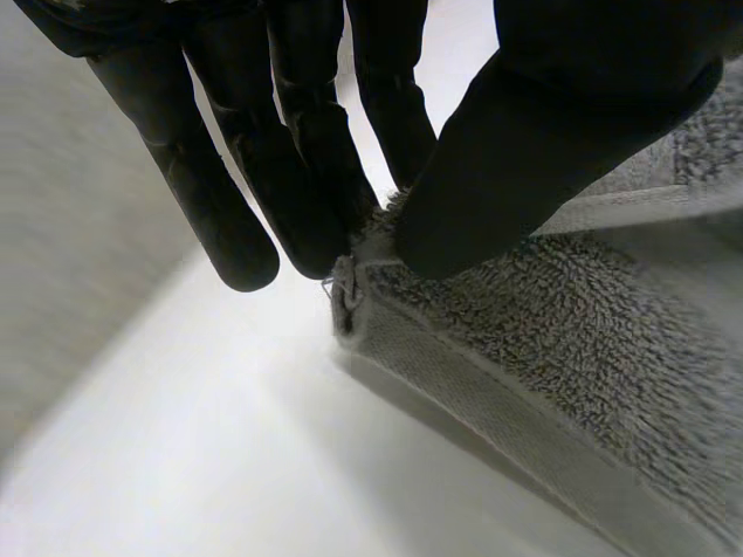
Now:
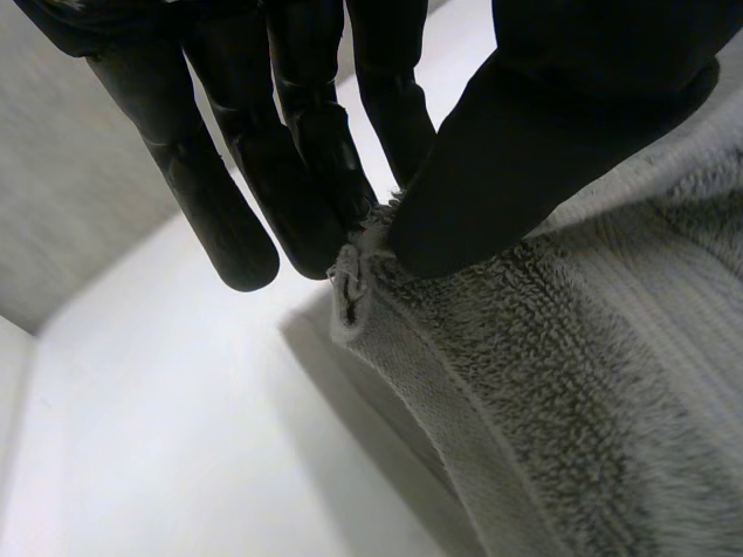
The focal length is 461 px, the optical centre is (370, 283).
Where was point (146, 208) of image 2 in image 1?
[91, 332]
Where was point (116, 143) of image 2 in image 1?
[46, 274]
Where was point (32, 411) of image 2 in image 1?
out of view
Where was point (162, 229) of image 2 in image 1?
[111, 350]
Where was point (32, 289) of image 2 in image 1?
out of view
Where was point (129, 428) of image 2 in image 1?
out of view
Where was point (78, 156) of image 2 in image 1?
[7, 296]
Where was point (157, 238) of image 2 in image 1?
[108, 361]
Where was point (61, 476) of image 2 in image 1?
out of view
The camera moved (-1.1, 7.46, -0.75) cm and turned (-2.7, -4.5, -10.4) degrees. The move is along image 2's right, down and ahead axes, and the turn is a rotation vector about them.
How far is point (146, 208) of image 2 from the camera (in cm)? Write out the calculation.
Match in image 1: (91, 332)
Lens distortion: small
With the camera's turn undone = (91, 332) rotated by (2.7, 4.5, 10.4) degrees = (136, 263)
Shift in y = 263 − 208 = 55 px
Pixels from centre = 263 − 283 = -20 px
Depth = (focal length × move down − pixels from centre × move ahead) / shift = (461 × 7.46 − (-20) × (-0.75)) / 55 = (3439.06 − 15) / 55 = 3424.06 / 55 = 62.3 cm
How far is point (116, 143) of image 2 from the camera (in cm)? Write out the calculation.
Match in image 1: (46, 274)
Lens distortion: small
With the camera's turn undone = (46, 274) rotated by (2.7, 4.5, 10.4) degrees = (104, 201)
Shift in y = 201 − 143 = 58 px
Pixels from centre = 201 − 283 = -82 px
Depth = (focal length × move down − pixels from centre × move ahead) / shift = (461 × 7.46 − (-82) × (-0.75)) / 58 = (3439.06 − 61.5) / 58 = 3377.56 / 58 = 58.2 cm
